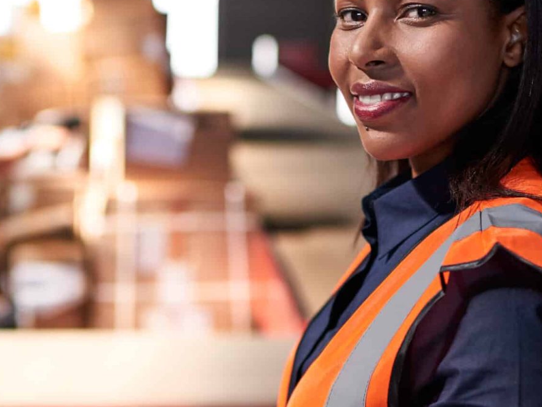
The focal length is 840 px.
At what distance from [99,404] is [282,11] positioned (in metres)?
18.0

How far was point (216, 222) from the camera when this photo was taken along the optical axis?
3.63 m

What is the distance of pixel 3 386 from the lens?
169cm

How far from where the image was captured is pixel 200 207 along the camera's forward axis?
11.9ft

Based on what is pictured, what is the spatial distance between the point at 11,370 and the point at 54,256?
1773mm

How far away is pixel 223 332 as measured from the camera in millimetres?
3456

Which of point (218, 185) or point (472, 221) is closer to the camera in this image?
point (472, 221)

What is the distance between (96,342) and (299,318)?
3.75ft

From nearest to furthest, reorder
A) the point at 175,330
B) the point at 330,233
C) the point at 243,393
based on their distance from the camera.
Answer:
1. the point at 243,393
2. the point at 175,330
3. the point at 330,233

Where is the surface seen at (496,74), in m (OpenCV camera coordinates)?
(0.21, -0.12, 0.84)

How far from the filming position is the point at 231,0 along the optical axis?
734 inches

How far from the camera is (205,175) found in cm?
389

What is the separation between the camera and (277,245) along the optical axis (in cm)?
428

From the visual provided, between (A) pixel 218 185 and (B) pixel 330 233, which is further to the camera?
(B) pixel 330 233

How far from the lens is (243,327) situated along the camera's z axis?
11.7 feet

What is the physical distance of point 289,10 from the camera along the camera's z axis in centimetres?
1895

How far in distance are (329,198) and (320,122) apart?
2527 mm

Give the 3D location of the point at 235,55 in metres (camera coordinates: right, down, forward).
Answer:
(-0.81, -3.30, 18.93)

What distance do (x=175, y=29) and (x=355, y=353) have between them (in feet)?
58.3

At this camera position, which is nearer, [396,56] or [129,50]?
[396,56]

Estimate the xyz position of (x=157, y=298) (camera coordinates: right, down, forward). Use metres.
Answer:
(-0.48, 0.40, 3.50)

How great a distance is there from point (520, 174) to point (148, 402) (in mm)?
1016

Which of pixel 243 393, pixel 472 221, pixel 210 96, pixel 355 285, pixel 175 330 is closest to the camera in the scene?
pixel 472 221
